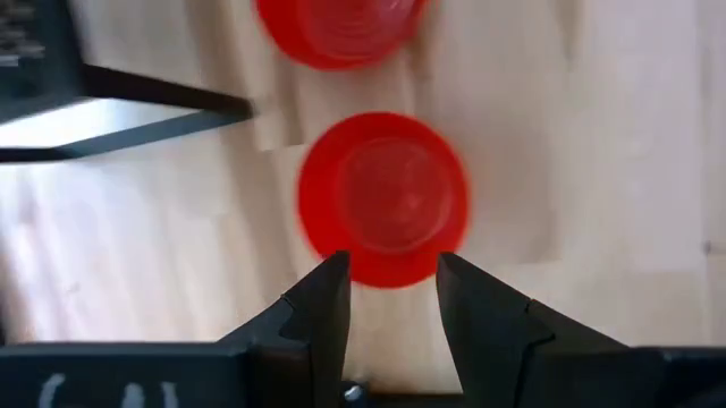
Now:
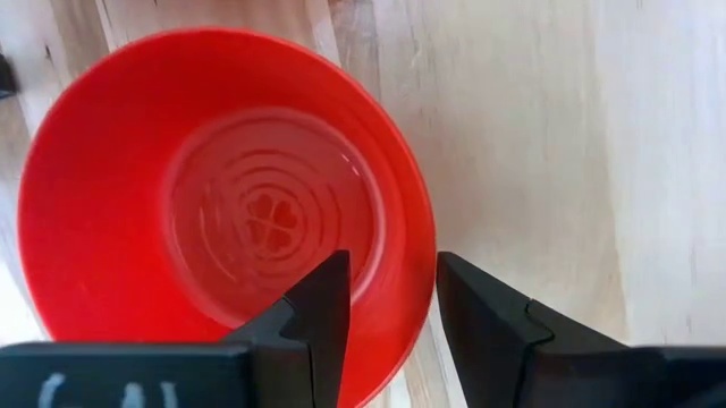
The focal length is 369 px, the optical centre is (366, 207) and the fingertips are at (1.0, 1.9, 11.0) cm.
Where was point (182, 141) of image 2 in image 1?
[344, 157]
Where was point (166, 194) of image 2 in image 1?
[337, 181]
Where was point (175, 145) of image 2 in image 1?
[341, 159]
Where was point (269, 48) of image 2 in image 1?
[388, 114]
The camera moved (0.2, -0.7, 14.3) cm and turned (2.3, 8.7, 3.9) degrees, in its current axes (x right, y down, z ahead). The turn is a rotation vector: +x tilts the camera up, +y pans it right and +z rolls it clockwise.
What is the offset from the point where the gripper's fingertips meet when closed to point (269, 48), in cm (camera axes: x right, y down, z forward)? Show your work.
Same point in image 1: (388, 114)
Lens distortion: small
Without the rotation = (388, 114) rotated by (-2.3, -8.7, -3.9) degrees = (326, 130)
Shift in y = 130 - 48 = 82 px
Pixels from centre = 130 - 207 = -77 px
Depth = (focal length * move down - pixels from centre * move ahead) / shift = (369 * (-0.7) - (-77) * 14.3) / 82 = (-258.3 - (-1101.1)) / 82 = 842.8 / 82 = 10.3 cm
Right of the camera = (x - centre x) * depth / focal length = (269 - 366) * 10.3 / 369 = -2.7 cm
Down from the camera = (y - centre y) * depth / focal length = (48 - 207) * 10.3 / 369 = -4.4 cm
Offset = (right, down, depth) - fingertips = (-2.7, -4.4, 10.3) - (1.0, 1.9, 11.0) = (-3.7, -6.3, -0.7) cm
Between the fingers? no
